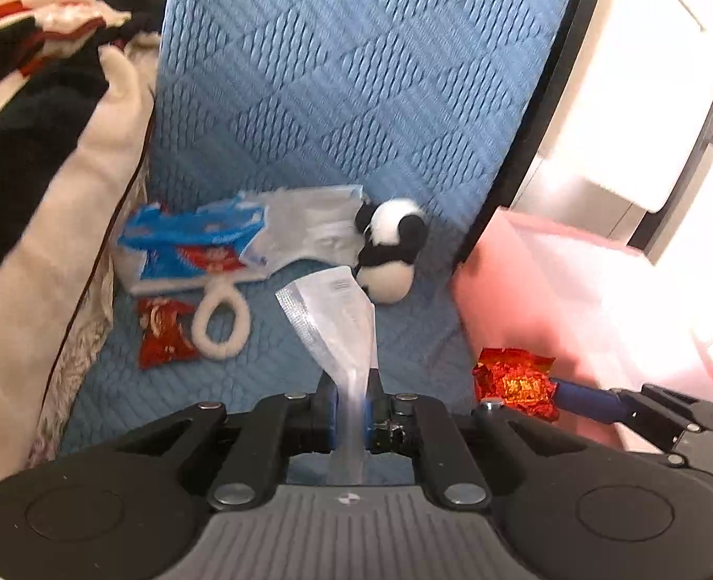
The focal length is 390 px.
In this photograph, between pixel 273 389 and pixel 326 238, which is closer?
pixel 273 389

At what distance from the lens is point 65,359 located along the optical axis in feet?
0.752

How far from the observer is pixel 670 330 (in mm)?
424

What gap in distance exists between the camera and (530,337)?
33.2cm

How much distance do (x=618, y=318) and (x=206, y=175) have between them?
24.43 inches

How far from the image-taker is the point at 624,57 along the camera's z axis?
1.017 feet

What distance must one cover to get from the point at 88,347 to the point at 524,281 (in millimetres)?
394

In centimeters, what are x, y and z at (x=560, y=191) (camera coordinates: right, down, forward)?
(55.4, -26.7, 93.5)

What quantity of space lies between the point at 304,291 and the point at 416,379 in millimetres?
244

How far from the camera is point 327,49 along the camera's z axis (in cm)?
30.1

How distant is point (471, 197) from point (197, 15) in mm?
333

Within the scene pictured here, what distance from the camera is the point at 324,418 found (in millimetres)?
99

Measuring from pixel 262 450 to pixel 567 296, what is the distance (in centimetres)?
57.0

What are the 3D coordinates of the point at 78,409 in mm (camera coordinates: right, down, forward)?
(-214, 92, 234)

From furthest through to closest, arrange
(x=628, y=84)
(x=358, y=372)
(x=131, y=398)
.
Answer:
1. (x=628, y=84)
2. (x=131, y=398)
3. (x=358, y=372)

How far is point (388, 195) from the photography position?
409 mm

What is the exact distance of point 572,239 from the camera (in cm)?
44.8

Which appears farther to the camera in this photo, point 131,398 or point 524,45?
point 524,45

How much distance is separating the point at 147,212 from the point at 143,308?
0.084 metres

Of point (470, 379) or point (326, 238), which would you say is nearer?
point (470, 379)

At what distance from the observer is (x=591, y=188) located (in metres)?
0.801

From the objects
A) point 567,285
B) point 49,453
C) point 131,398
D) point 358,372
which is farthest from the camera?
point 567,285

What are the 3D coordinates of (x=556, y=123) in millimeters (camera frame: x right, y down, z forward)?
(221, -184, 363)
